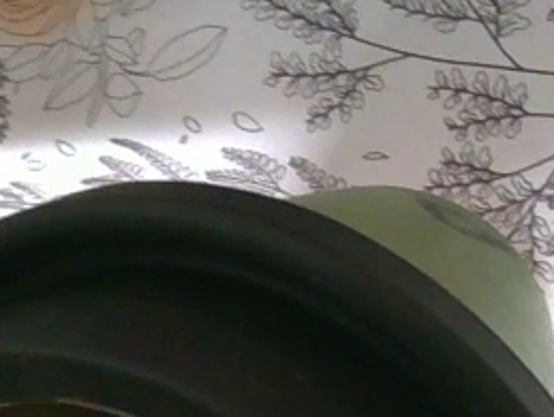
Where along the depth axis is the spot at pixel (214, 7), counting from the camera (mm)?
185mm
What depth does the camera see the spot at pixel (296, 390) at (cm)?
6.7cm
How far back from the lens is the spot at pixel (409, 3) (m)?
0.171m
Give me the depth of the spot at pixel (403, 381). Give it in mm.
74mm
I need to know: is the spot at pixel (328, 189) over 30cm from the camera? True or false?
false
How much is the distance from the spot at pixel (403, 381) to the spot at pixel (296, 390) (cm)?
1.2cm
